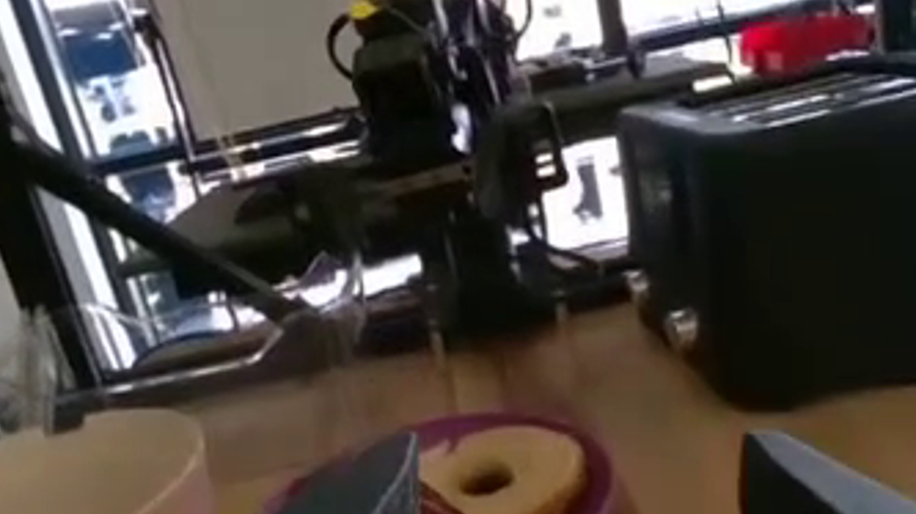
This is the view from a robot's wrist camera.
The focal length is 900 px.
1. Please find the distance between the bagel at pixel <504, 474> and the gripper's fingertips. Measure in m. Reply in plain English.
The distance from the fingertips to the bagel at pixel <504, 474> is 0.383 metres.
